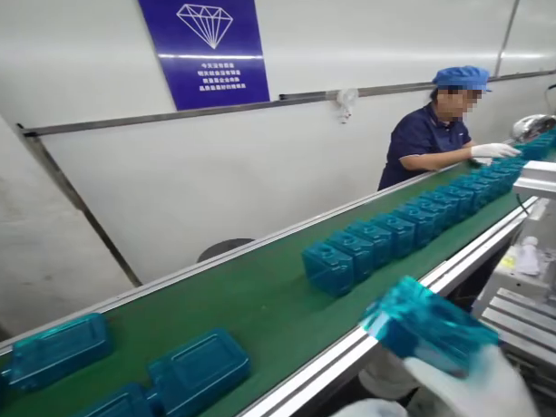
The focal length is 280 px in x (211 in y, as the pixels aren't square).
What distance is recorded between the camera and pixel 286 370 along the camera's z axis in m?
0.436

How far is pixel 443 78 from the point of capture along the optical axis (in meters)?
1.145

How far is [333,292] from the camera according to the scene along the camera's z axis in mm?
551

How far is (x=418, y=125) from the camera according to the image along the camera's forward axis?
4.084 ft

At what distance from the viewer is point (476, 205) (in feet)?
2.694

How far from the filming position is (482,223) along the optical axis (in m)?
0.782

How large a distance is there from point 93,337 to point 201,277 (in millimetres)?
224

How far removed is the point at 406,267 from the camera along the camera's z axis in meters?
0.632

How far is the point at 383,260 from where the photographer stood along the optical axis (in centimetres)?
62.3

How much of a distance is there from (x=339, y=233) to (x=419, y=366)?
0.365m

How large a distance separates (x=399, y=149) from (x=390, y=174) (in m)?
0.233

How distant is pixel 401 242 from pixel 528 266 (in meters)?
0.237

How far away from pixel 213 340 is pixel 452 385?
343 millimetres

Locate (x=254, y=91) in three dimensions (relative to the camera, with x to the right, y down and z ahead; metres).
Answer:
(-0.114, -0.793, 1.441)

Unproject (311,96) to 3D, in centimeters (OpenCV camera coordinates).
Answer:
(21.8, -91.8, 171.8)

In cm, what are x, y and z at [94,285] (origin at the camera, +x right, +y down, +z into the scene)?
(-80.2, 45.4, 132.9)

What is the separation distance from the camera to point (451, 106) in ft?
3.911

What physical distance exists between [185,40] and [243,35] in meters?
0.268
